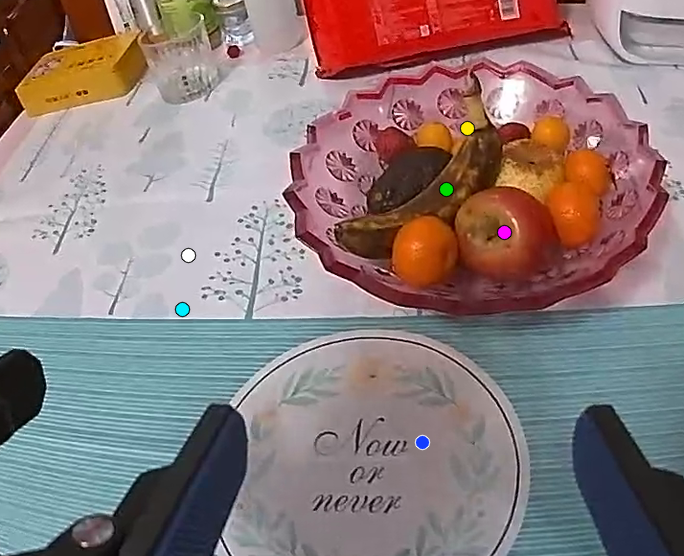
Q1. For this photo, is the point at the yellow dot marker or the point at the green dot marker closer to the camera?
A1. The point at the green dot marker

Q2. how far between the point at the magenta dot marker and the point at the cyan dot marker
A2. About 10.1 in

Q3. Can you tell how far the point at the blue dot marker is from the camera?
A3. About 13.9 in

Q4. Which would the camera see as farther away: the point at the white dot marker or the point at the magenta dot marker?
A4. The point at the white dot marker

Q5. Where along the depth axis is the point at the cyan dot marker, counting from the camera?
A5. About 18.1 in

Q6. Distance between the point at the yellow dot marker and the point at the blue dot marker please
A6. About 11.2 in

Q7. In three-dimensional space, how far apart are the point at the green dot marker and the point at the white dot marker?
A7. About 9.1 in

